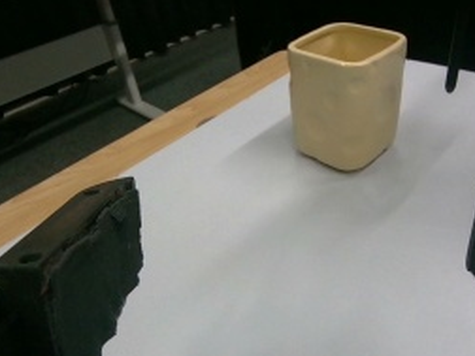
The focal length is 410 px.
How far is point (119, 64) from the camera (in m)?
1.751
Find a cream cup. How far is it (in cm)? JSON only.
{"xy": [349, 95], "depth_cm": 33.3}
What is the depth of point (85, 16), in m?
1.883
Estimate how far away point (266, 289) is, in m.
0.297
